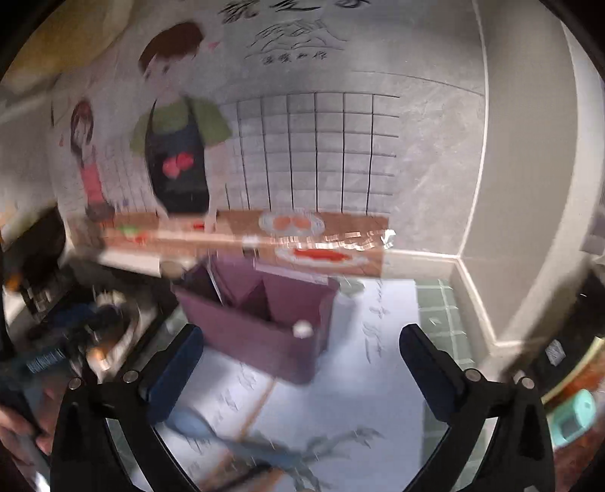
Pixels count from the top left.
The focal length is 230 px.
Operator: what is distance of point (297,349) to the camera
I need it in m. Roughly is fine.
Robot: 0.20 meters
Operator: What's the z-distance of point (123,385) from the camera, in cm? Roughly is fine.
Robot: 5 centimeters
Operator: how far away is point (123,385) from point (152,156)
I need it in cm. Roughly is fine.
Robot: 48 centimeters
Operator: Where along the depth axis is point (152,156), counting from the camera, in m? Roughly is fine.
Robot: 0.39 meters
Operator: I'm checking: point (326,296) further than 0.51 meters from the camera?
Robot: No
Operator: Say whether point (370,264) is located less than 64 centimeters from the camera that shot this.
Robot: Yes
